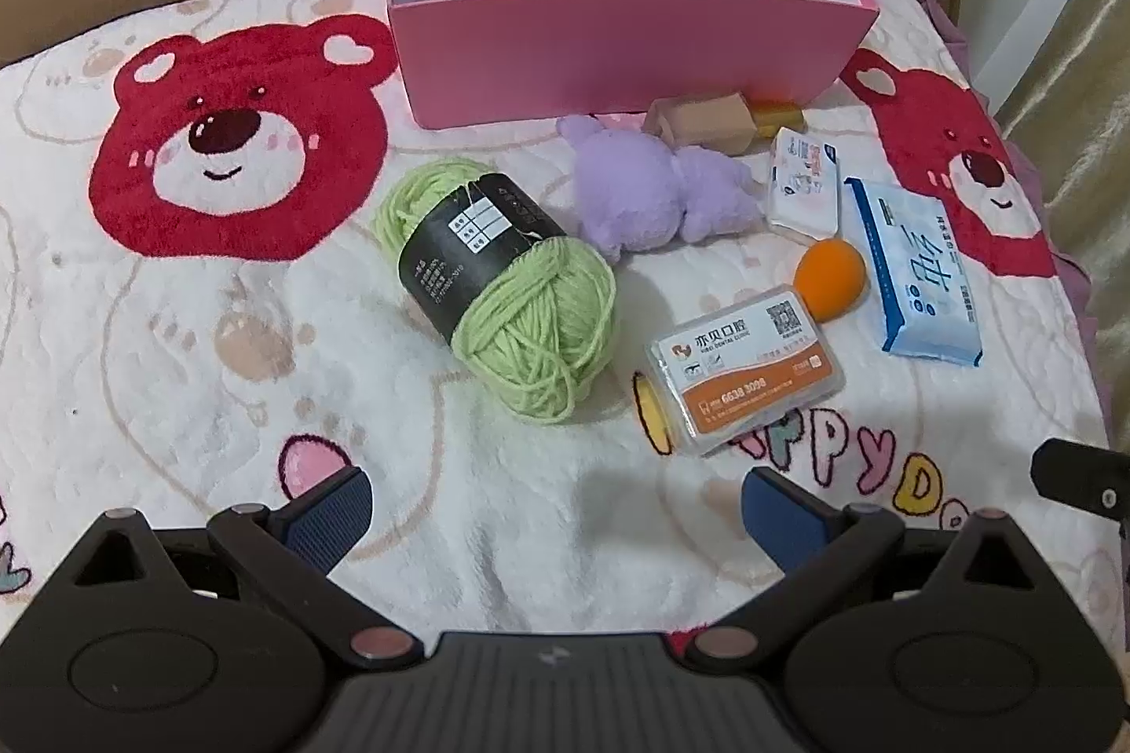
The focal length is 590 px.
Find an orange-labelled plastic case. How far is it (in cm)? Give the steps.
Pixel: (744, 369)
Endpoints: (715, 315), (765, 424)
Size in the image = √((765 - 715)² + (424 - 315)²) = 120 px
Real size ≈ 5.7 cm
Depth = focal length × real size / size in the image = 590 × 5.7 / 120 = 28.0 cm
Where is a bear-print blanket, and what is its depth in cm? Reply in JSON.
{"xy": [151, 340], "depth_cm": 27.3}
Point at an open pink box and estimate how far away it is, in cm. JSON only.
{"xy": [622, 31], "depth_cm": 28.4}
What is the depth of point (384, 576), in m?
0.243
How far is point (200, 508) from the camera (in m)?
0.244
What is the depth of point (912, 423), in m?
0.285
